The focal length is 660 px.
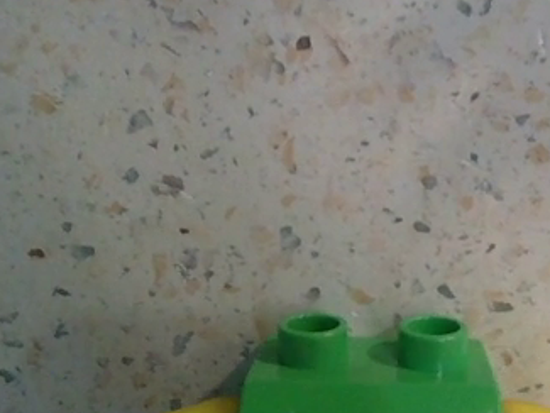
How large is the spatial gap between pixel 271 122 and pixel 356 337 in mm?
33

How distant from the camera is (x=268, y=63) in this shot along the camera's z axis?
91 millimetres

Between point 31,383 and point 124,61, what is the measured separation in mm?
51

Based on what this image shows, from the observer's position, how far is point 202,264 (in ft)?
0.320

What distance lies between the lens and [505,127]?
0.285ft

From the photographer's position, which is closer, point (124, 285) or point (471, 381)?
point (471, 381)

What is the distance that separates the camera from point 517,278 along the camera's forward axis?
90 millimetres

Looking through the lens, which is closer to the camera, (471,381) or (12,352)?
(471,381)

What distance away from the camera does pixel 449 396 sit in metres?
0.076

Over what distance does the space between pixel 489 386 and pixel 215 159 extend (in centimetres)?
4.7

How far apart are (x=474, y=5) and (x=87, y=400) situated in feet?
0.264

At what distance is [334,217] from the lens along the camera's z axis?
0.093 meters

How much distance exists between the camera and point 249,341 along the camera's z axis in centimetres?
9.8

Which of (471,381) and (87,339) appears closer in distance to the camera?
(471,381)

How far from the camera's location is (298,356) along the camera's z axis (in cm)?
8.2

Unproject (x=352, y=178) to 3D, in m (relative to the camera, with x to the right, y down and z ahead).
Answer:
(0.011, -0.004, 0.092)

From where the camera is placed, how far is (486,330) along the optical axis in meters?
0.092

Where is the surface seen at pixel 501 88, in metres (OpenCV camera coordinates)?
(0.031, -0.016, 0.086)

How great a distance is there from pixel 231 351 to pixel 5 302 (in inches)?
1.35

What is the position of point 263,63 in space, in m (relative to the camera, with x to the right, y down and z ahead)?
(-0.001, -0.020, 0.091)
